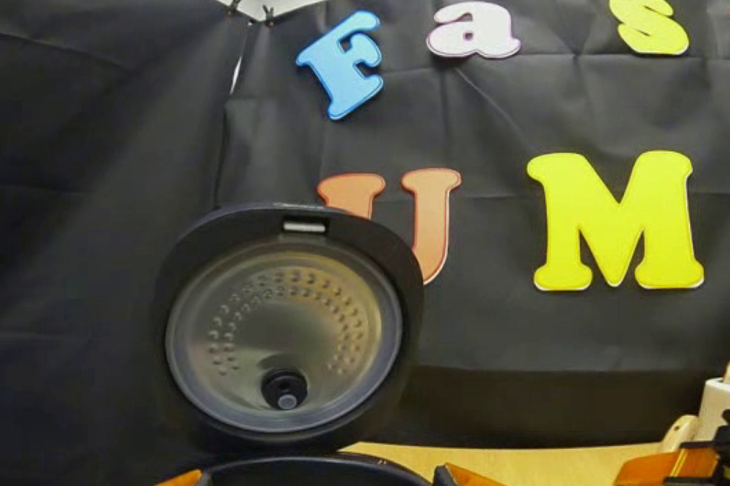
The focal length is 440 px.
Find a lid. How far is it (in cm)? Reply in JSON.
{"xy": [291, 278], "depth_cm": 31.6}
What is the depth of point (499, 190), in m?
0.753
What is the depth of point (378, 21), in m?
0.900
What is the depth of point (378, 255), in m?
0.310
